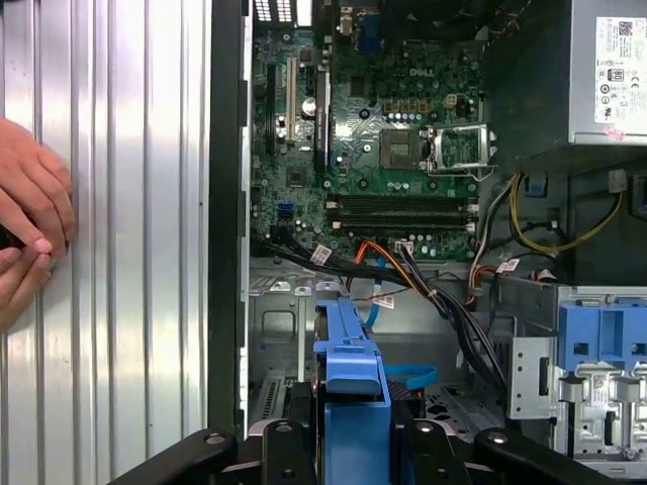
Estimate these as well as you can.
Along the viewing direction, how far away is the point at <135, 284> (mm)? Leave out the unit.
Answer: 445
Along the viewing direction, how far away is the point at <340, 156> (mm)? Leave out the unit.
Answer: 429
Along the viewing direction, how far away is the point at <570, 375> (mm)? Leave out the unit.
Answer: 294
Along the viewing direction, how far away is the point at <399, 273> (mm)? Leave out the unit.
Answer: 382
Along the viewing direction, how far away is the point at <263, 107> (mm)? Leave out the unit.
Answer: 426
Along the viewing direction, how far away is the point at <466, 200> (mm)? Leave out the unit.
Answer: 427
